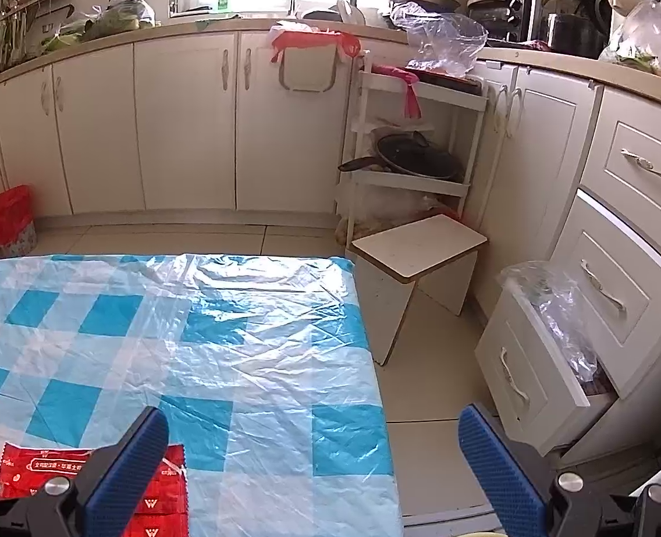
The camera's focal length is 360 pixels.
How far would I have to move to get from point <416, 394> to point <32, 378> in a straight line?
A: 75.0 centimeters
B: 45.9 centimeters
A
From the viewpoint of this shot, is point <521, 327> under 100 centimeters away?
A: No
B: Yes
B
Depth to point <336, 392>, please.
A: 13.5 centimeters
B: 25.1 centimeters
B
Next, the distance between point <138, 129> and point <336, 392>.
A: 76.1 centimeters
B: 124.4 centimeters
B
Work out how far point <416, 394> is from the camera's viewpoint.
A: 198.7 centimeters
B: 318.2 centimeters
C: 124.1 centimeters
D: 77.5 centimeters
D
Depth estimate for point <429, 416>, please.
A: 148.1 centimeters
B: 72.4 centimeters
B
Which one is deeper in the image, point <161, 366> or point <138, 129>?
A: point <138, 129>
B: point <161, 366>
A
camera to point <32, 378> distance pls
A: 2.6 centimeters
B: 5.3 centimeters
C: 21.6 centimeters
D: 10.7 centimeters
C
